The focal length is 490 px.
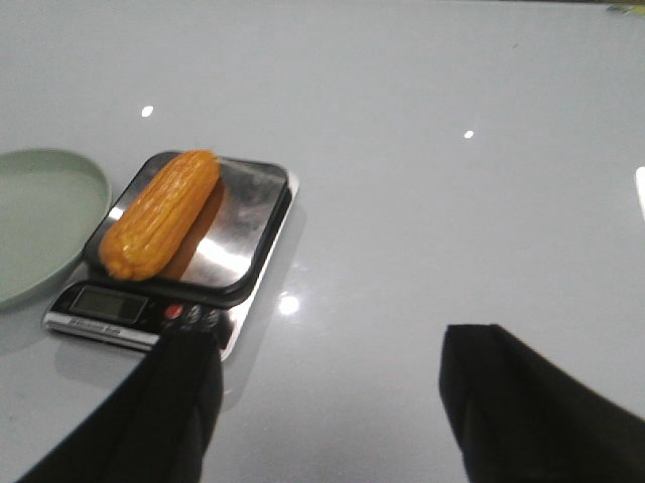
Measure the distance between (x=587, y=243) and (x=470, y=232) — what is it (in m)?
0.093

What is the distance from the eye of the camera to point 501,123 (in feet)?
1.722

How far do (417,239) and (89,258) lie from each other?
0.869 feet

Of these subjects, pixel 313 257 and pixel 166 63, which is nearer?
pixel 313 257

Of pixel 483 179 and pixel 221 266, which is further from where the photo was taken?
pixel 483 179

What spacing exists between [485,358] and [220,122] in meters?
0.503

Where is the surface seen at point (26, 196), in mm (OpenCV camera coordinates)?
(-281, -32, 481)

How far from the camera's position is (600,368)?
0.341 meters

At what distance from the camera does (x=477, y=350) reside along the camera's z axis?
3.92 inches

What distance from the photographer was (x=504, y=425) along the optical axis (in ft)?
0.266

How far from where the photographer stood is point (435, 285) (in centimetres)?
39.3

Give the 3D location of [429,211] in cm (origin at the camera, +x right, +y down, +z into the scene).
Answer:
(9.9, -1.6, 44.6)

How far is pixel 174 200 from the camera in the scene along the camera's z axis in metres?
0.368

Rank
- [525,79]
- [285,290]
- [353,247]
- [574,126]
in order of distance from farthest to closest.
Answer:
[525,79]
[574,126]
[353,247]
[285,290]

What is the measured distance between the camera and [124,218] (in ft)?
1.161

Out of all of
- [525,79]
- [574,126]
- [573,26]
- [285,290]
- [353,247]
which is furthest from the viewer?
[573,26]

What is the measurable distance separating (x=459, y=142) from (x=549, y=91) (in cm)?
14.0

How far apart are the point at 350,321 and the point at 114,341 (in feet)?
0.554

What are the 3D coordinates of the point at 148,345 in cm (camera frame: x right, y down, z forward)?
(-11.8, 8.0, 34.5)

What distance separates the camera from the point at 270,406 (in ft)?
1.103

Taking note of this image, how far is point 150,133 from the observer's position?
550 millimetres

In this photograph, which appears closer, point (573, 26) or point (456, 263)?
point (456, 263)

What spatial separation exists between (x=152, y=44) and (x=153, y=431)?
70.4cm
